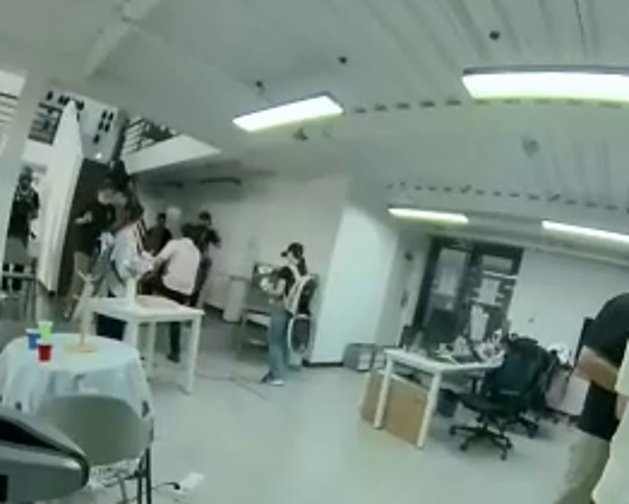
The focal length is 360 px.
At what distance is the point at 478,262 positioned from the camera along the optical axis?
15.814 ft

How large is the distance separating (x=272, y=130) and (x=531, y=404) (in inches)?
156.67

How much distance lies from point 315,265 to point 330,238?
38.4 cm

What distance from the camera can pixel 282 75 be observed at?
3.128 meters

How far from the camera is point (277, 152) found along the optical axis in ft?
15.849

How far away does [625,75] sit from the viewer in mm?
1262

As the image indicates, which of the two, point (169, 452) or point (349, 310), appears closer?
point (169, 452)

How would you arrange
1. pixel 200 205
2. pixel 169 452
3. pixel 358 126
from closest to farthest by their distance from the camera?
pixel 169 452 < pixel 358 126 < pixel 200 205

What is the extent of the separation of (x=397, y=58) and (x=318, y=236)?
107.11 inches

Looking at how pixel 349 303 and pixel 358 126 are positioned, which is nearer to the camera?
pixel 358 126

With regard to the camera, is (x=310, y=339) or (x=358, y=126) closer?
(x=358, y=126)

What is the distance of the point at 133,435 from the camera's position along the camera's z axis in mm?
1104

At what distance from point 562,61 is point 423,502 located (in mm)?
2848

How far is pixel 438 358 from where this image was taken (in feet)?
10.048

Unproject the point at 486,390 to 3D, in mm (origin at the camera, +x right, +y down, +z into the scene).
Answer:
(1664, 1322, 3104)

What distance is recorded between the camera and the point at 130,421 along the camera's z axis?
1084 millimetres

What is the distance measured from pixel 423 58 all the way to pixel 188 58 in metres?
1.906

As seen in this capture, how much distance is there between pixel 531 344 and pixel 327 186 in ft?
10.713

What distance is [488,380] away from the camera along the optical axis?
124.61 inches

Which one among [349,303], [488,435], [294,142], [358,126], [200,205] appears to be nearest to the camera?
[488,435]

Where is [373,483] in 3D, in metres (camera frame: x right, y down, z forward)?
(0.309, 1.438, 1.953)

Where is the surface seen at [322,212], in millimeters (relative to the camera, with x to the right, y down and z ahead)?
(104, -520, 4958)

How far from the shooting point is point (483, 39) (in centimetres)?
198.6
